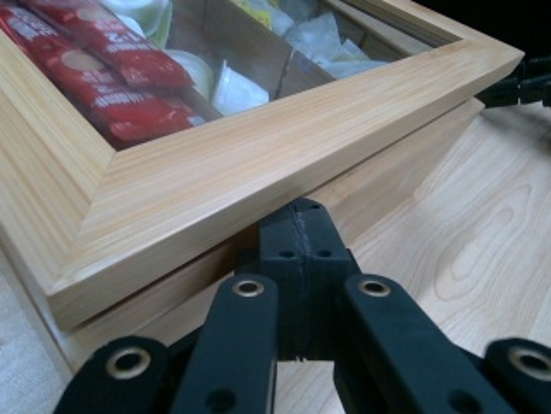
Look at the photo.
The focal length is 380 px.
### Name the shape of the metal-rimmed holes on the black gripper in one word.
Round

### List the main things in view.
In view are a wooden box with a framed lid, red packets, small white cups, clear plastic wrappers, a black gripper and a wood-grain surface.

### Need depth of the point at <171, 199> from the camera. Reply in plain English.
The point at <171, 199> sits 7.4 cm from the camera.

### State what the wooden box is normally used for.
It is normally used for storing and organizing small items.

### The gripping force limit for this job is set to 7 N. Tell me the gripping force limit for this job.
The gripping force limit for this job is 7 N.

